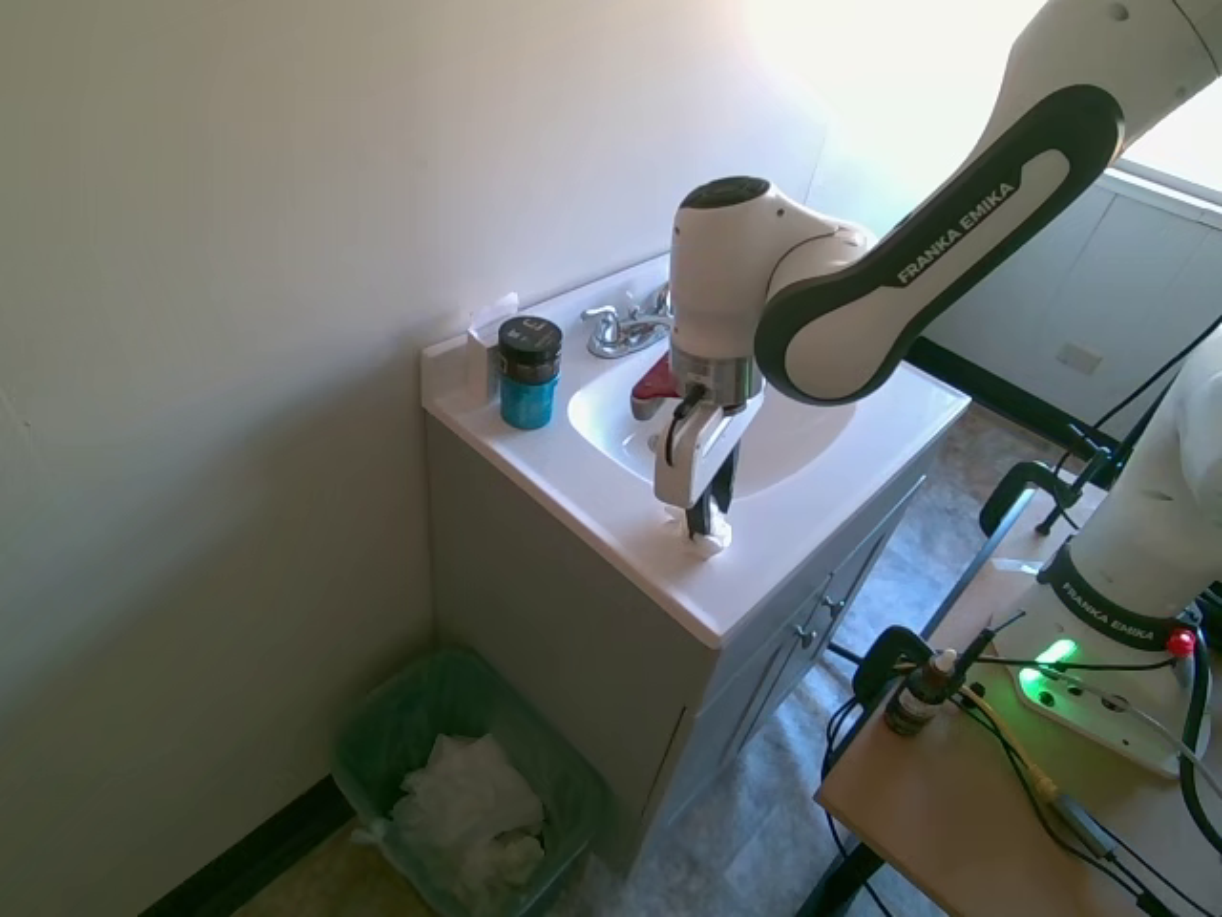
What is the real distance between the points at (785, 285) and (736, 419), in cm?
19.2
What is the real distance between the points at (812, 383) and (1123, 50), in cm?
25.5
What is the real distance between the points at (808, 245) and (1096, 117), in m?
0.195
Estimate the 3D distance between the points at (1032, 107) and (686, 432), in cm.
32.2
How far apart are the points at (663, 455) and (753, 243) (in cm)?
18.6
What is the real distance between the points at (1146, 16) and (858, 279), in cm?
20.5
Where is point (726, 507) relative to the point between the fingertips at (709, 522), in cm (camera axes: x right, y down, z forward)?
2.0, -1.5, 1.2
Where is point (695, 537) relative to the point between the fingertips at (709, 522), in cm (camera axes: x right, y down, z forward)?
-1.7, 1.3, -2.6
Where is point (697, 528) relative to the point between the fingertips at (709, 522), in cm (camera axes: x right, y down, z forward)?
-1.7, 0.2, -3.9
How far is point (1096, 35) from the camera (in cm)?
43.2
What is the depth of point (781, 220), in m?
0.571
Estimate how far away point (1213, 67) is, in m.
0.437
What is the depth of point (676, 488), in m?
0.646
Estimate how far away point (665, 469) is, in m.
0.642
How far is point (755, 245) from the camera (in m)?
0.571
